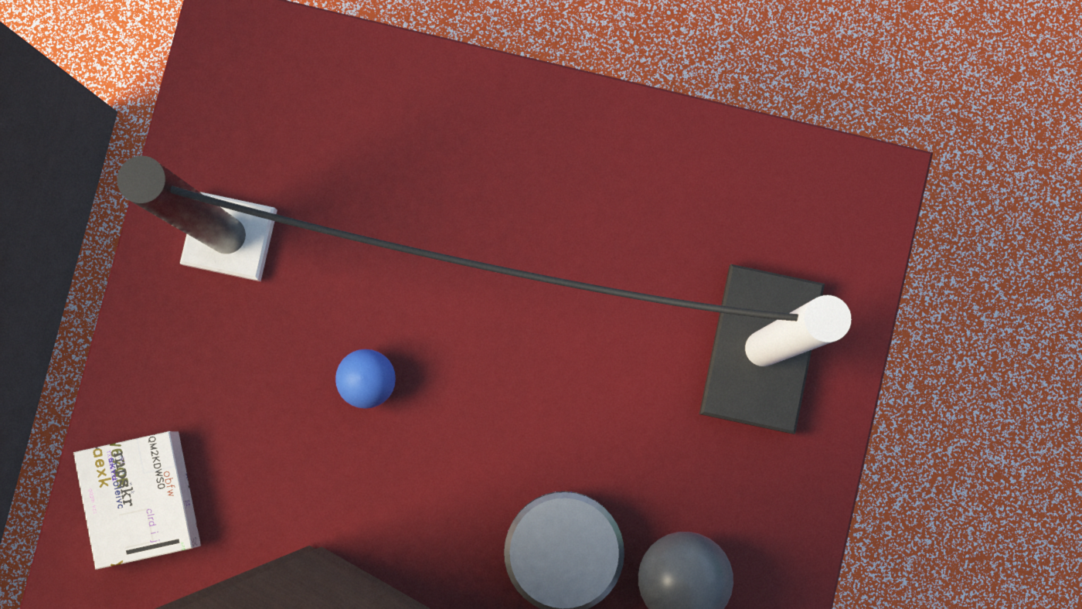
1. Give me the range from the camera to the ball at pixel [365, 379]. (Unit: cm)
108.2
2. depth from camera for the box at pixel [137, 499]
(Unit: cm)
108.9
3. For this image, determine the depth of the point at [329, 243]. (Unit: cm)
113.4
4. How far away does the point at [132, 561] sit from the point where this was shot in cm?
111.3
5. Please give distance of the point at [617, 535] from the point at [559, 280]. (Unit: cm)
22.2
